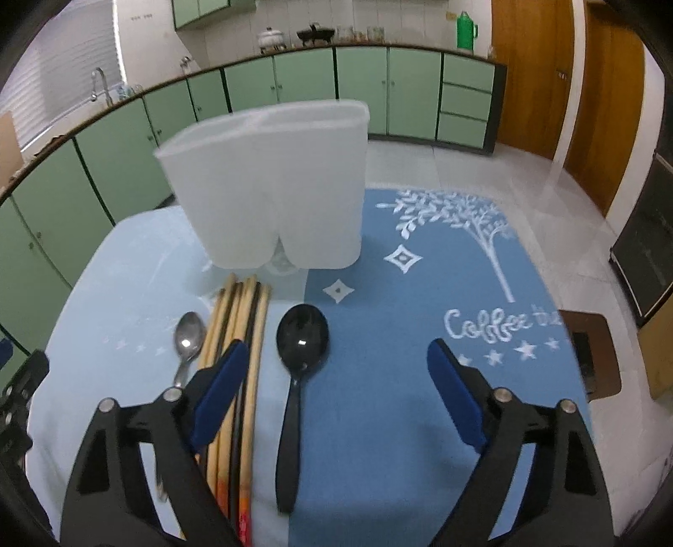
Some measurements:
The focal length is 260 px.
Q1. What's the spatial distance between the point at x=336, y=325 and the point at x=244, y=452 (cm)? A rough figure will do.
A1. 11 cm.

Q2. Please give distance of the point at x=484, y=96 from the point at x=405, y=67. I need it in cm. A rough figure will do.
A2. 58 cm.

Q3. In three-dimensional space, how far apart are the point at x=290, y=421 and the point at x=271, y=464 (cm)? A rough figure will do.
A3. 3 cm.

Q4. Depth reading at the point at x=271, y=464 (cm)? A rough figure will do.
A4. 12 cm.

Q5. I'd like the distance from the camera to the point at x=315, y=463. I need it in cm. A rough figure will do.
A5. 12 cm.

